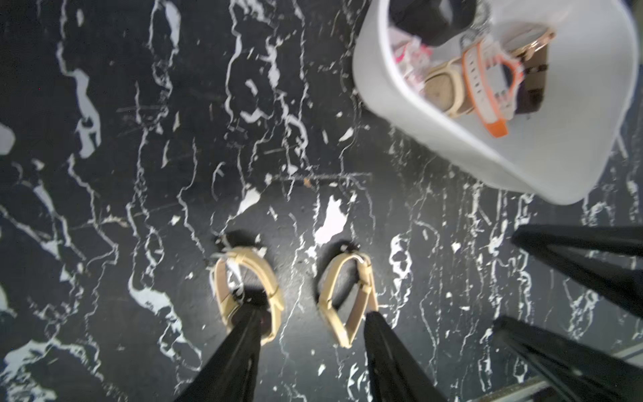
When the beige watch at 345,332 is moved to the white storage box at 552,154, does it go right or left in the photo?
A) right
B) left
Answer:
A)
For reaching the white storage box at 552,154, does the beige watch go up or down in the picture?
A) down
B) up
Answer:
B)
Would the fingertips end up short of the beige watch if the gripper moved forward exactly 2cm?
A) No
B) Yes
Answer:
B)
